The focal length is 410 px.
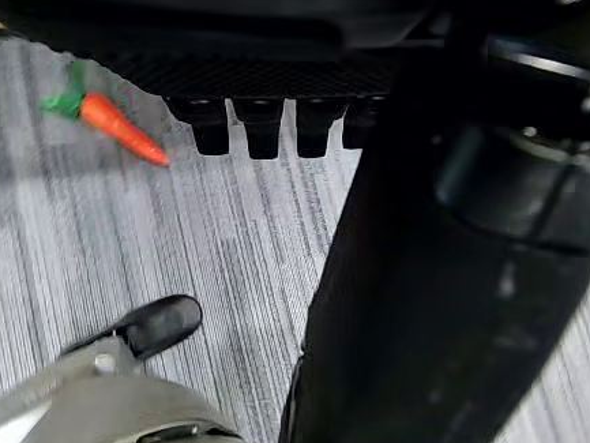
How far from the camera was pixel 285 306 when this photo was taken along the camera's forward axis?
0.647 meters

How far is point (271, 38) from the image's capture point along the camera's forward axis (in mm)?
56

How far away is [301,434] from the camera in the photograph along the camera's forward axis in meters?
0.082

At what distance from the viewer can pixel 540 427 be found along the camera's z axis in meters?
0.740

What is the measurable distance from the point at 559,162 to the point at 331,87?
0.150ft

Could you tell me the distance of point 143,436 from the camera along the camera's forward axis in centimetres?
17.5

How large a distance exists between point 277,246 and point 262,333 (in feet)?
0.441

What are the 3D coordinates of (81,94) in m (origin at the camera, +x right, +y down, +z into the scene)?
(-0.312, -0.185, 0.600)

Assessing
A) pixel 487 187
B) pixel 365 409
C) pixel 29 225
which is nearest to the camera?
pixel 487 187

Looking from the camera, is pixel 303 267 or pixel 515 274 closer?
pixel 515 274

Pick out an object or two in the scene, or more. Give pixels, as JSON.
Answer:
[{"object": "small carrot", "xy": [113, 123]}]

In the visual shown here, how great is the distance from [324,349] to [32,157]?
63.8cm

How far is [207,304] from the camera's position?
0.612 m

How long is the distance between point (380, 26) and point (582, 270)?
38 millimetres

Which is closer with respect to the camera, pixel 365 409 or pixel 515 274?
pixel 515 274

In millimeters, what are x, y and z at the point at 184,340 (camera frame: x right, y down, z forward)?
(-152, 165, 578)

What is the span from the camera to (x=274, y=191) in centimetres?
67.4

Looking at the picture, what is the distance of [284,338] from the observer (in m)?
0.637
